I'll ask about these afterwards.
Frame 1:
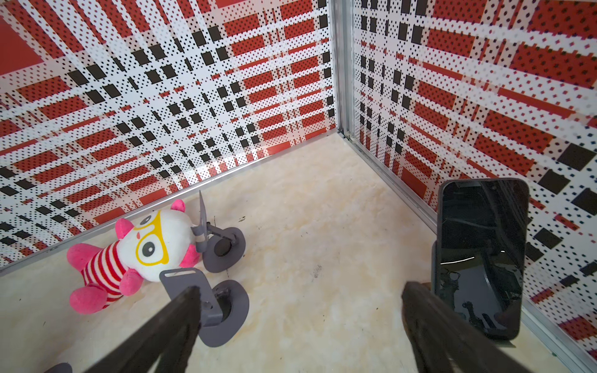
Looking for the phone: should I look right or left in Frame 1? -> right
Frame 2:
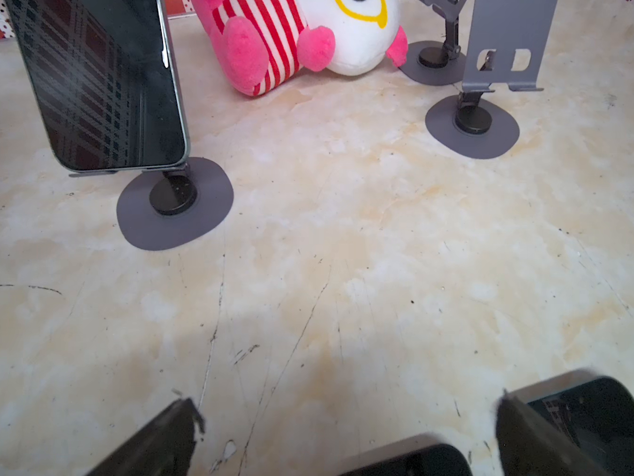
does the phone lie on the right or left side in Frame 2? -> left
